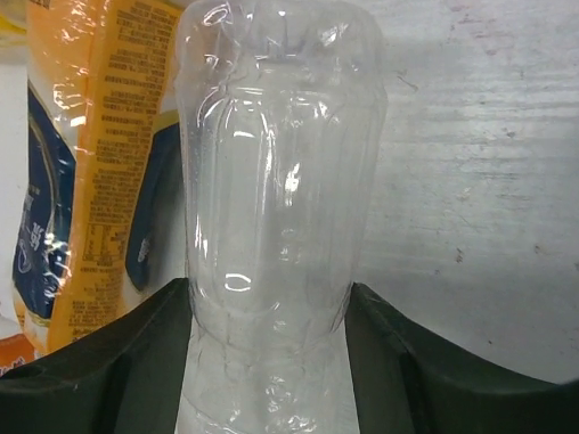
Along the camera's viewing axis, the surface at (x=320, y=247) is 0.157 m out.
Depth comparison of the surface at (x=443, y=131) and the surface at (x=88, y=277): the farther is the surface at (x=88, y=277).
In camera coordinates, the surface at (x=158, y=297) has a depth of 0.122 m.
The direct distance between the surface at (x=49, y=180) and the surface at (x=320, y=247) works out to 0.114 m.
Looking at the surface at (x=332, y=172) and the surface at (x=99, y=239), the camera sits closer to the surface at (x=332, y=172).
